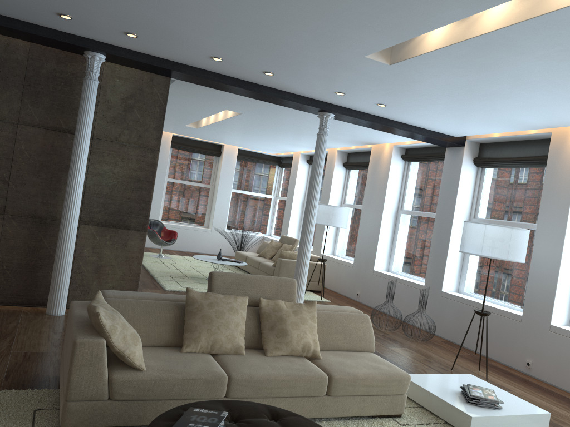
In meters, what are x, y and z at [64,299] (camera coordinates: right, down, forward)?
(-2.43, 0.95, 5.44)

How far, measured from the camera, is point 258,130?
9.88m

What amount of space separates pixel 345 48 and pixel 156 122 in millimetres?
2717

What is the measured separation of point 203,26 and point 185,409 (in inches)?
123

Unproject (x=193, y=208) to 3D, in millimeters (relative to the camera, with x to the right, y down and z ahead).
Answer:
(-2484, -129, 13475)

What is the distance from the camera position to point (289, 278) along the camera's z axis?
14.1 ft

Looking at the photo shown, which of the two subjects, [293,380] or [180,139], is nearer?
[293,380]

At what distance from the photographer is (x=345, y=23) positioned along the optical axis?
373cm

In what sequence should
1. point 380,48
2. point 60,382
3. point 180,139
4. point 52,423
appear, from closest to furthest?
point 52,423 → point 60,382 → point 380,48 → point 180,139

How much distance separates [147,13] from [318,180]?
317cm

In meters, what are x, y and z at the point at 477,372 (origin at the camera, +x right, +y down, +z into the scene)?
(2.24, 1.86, 5.74)

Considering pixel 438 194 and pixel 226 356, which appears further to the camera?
pixel 438 194

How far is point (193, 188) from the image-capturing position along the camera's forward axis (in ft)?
44.0

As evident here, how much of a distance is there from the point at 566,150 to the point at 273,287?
4140 mm

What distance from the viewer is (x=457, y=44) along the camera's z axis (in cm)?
380

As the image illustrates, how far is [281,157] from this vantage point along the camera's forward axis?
14.4 meters

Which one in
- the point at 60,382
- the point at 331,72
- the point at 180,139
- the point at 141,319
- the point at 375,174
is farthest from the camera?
the point at 180,139

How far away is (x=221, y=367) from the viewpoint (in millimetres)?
3489

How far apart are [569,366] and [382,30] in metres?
4.34

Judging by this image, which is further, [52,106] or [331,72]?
[52,106]

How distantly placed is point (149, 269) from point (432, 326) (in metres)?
5.19

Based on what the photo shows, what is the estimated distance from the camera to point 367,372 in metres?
3.85

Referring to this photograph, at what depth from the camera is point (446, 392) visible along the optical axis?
427 cm
